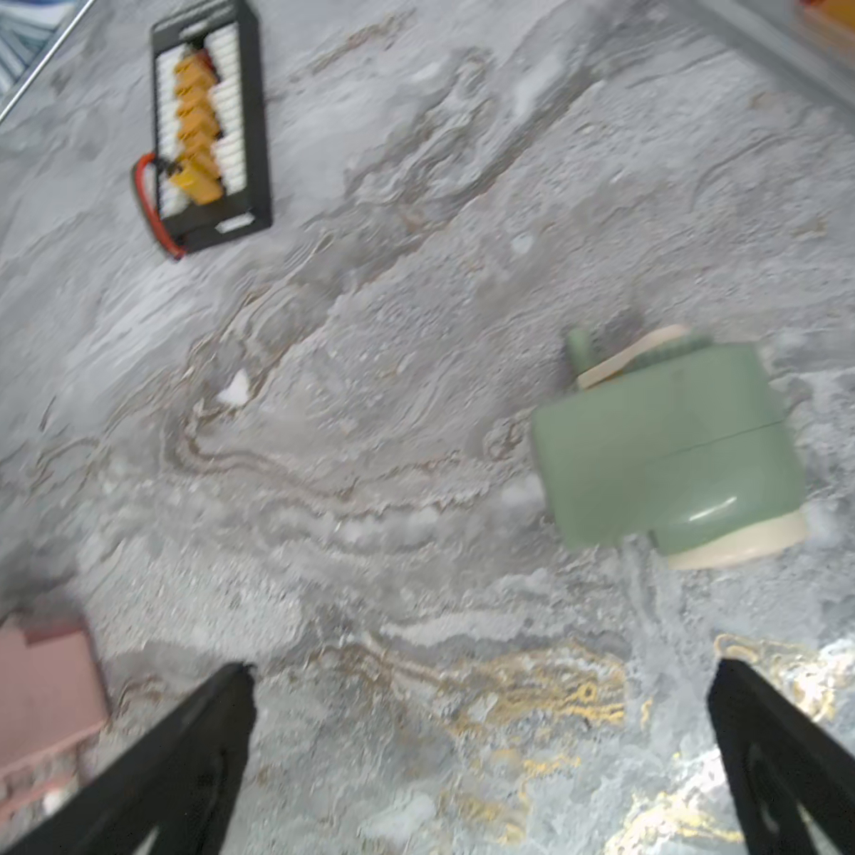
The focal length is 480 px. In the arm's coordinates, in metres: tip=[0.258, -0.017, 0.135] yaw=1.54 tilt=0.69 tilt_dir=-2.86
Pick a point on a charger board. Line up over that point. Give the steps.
Charger board: pixel (209, 126)
Going straight down, the gripper lands at: (561, 594)
Error right in the picture ≈ -0.198 m
Error up in the picture ≈ 0.243 m
Picture right, in the arm's axes = (cos(yaw), sin(yaw)) = (cos(1.54), sin(1.54)) = (0.031, 1.000)
Picture up, in the arm's axes = (-sin(yaw), cos(yaw)) = (-1.000, 0.031)
Move = error right × picture right + error up × picture up = -0.198 × (0.031, 1.000) + 0.243 × (-1.000, 0.031) = (-0.249, -0.190) m
Target = tip + move = (0.258, -0.017) + (-0.249, -0.190) = (0.009, -0.207) m
Length of the move = √((-0.249)² + (-0.190)²) = 0.313 m
Lined up already (within 0.02 m)? 0.313 ≥ 0.02, so no
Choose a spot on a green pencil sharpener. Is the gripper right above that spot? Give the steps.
Green pencil sharpener: pixel (662, 452)
Going straight down, the gripper lands at: (561, 594)
Error right in the picture ≈ 0.040 m
Error up in the picture ≈ 0.052 m
Picture right, in the arm's axes = (cos(yaw), sin(yaw)) = (cos(1.54), sin(1.54)) = (0.031, 1.000)
Picture up, in the arm's axes = (-sin(yaw), cos(yaw)) = (-1.000, 0.031)
Move = error right × picture right + error up × picture up = 0.040 × (0.031, 1.000) + 0.052 × (-1.000, 0.031) = (-0.051, 0.042) m
Target = tip + move = (0.258, -0.017) + (-0.051, 0.042) = (0.207, 0.025) m
Length of the move = √((-0.051)² + 0.042²) = 0.066 m
Lined up (within 0.02 m)? 0.066 ≥ 0.02, so no
